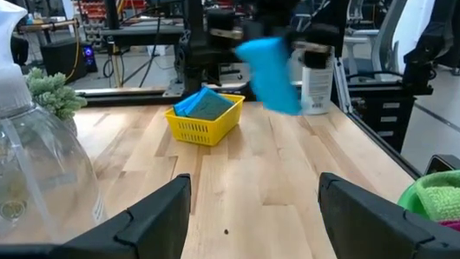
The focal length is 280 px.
Which side of the blue sponge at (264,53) needs a block so the bottle at (26,199) can't slide sideways into it, right or left, from the camera's view?
=> left
For a loop over y counting up from 0 in top-left-origin pixel coordinates, which is reached first, the blue sponge or the bottle at (26,199)?
=> the blue sponge
Slicing the image top to bottom at a point between the bottle at (26,199) and the blue sponge, would the bottle at (26,199) be in the left or right half?
=> left
